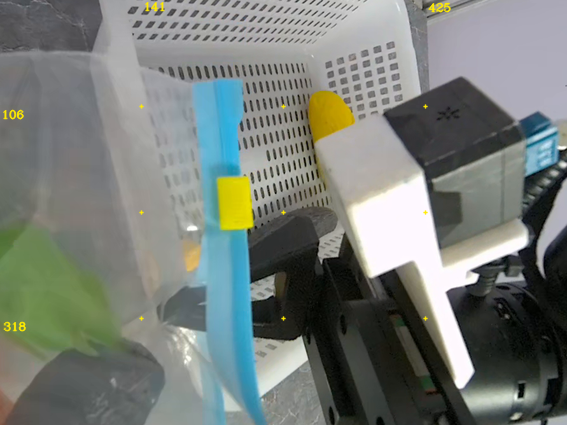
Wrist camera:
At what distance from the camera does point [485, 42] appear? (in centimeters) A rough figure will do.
76cm
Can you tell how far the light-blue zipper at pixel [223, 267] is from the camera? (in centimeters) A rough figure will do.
9cm
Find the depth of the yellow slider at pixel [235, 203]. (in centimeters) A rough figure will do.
9cm
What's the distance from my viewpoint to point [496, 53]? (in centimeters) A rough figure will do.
75cm
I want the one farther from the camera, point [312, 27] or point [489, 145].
point [312, 27]
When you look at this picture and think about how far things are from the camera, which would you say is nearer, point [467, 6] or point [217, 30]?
point [217, 30]
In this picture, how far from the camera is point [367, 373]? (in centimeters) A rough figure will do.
15cm
